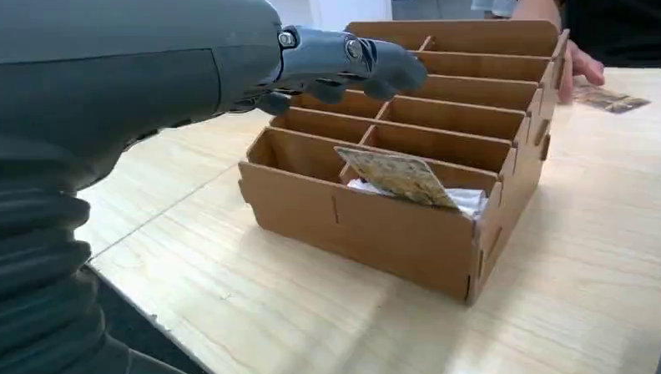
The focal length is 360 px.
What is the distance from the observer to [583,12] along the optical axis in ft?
2.046

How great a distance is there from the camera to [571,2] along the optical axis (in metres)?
0.632

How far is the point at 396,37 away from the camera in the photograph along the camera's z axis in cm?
31.6

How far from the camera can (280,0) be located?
1.650 feet

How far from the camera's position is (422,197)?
20.5 centimetres

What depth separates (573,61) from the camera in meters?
0.434
